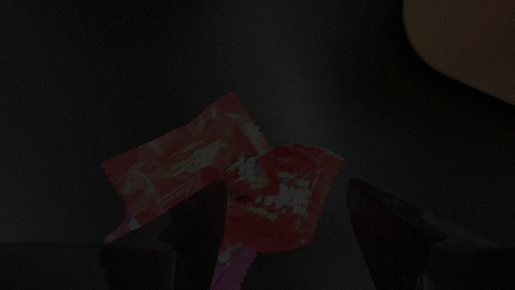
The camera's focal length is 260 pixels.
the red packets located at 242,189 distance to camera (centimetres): 14.1
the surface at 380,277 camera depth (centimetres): 8.2
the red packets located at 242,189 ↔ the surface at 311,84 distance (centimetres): 8.1
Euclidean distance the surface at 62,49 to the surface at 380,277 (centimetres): 21.1
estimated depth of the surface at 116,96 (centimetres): 16.2
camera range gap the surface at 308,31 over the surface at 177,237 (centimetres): 11.1
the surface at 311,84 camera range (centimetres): 16.8
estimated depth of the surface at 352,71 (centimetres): 17.0
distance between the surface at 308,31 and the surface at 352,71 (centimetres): 3.9
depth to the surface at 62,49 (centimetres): 16.5
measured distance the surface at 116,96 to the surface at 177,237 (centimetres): 13.4
